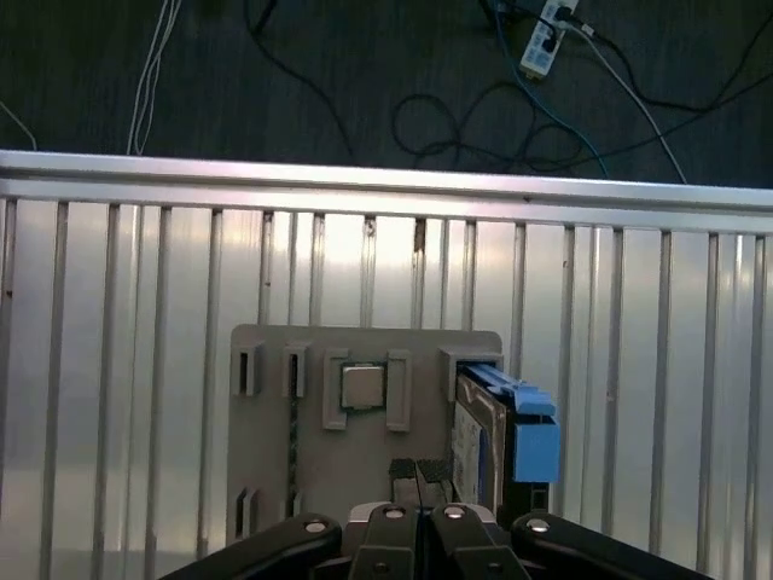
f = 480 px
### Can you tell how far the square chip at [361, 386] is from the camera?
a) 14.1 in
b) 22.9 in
a

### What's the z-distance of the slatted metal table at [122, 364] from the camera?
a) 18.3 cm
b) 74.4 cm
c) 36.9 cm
c

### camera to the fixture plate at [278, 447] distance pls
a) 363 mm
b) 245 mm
a

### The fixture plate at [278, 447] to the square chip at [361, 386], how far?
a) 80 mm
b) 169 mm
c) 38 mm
a

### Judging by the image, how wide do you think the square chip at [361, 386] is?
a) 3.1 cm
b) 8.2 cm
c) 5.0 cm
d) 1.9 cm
a

